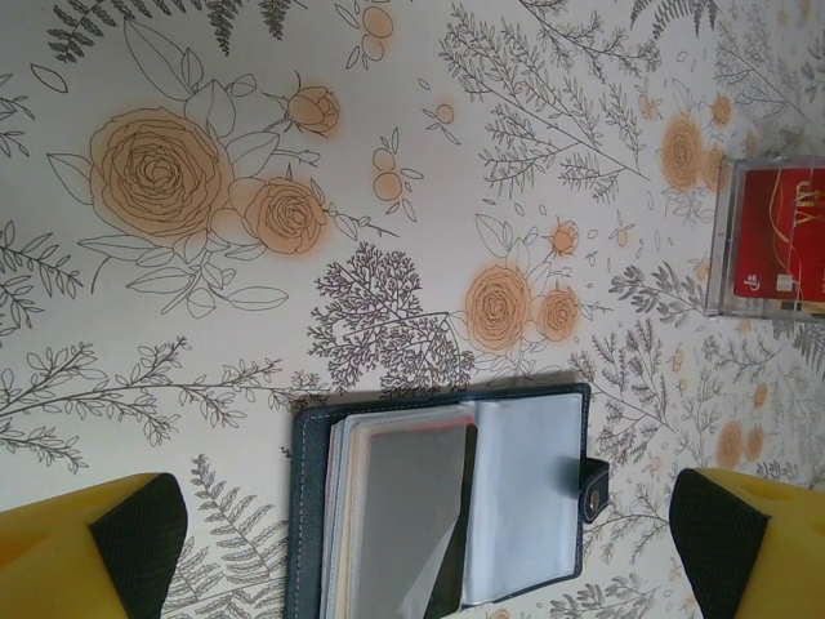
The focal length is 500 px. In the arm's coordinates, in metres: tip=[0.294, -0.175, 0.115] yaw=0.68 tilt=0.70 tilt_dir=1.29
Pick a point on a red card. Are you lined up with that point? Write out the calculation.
Red card: pixel (780, 257)
Spot straight below the gripper: (261, 393)
Gap right in the picture ≈ 0.329 m
Gap up in the picture ≈ 0.048 m
Picture right, in the arm's axes = (cos(yaw), sin(yaw)) = (cos(0.68), sin(0.68)) = (0.778, 0.629)
Picture up, in the arm's axes = (-sin(yaw), cos(yaw)) = (-0.629, 0.778)
Move = gap right × picture right + gap up × picture up = 0.329 × (0.778, 0.629) + 0.048 × (-0.629, 0.778) = (0.226, 0.244) m
Target = tip + move = (0.294, -0.175) + (0.226, 0.244) = (0.520, 0.069) m
Length of the move = √(0.226² + 0.244²) = 0.333 m
Lined up (within 0.02 m)? 0.333 ≥ 0.02, so no
